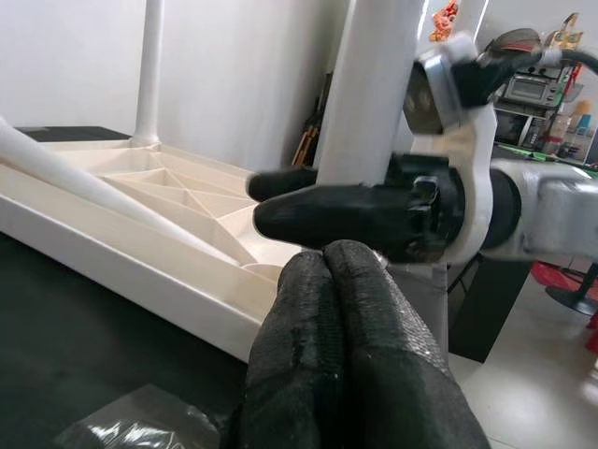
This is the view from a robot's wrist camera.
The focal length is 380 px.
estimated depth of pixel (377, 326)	0.062 m.
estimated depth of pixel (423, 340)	0.061 m.
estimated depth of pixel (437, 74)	0.192 m.
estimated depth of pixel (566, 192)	0.216 m.
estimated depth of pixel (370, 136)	0.195 m.
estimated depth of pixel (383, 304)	0.066 m.
